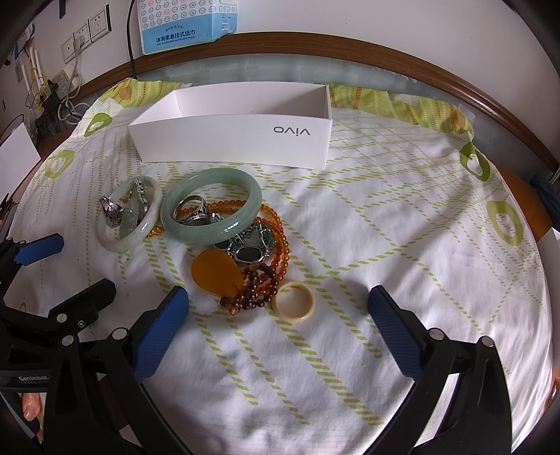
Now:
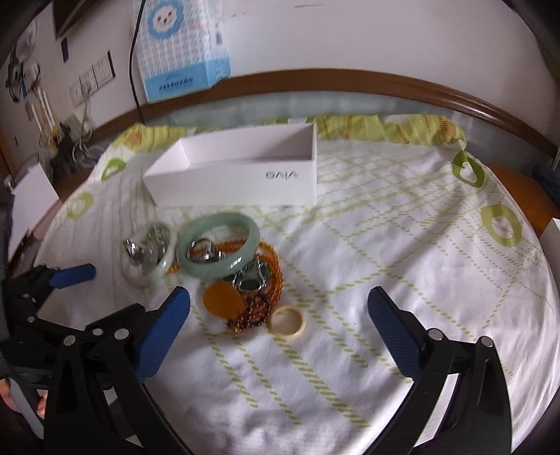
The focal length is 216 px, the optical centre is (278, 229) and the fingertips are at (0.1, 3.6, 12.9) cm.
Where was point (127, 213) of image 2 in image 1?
[108, 169]
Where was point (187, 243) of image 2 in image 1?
[174, 201]
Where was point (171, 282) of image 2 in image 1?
[152, 247]
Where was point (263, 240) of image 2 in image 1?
[264, 202]
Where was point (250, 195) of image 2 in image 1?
[250, 152]
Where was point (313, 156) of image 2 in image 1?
[327, 115]
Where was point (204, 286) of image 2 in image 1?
[193, 253]
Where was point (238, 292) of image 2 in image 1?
[235, 262]
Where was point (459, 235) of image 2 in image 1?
[470, 223]
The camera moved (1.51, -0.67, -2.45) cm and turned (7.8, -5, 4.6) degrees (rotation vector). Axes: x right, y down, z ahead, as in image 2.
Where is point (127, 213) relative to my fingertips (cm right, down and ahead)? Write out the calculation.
In image 1: (108, 169)
Lens distortion: too large to triangulate
Depth by eye ≈ 23.3 cm
Right of the camera ≈ -19.9 cm
Down from the camera ≈ -2.2 cm
Offset = (right, down, depth) - fingertips = (-19.9, -2.2, 23.3) - (0.1, 3.6, 12.9) = (-20.0, -5.8, 10.4) cm
Between the fingers? no
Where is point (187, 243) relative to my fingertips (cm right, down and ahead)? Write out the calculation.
In image 1: (174, 201)
Lens distortion: small
Corrected for the turn = (174, 201) rotated by (-7.8, 5, -4.6) degrees = (196, 238)
Shift in x = 196 - 187 = 9 px, too small to triangulate
Depth by eye ≈ 17.6 cm
Right of the camera ≈ -7.9 cm
Down from the camera ≈ 1.2 cm
Offset = (right, down, depth) - fingertips = (-7.9, 1.2, 17.6) - (0.1, 3.6, 12.9) = (-8.0, -2.4, 4.7) cm
Between the fingers? no
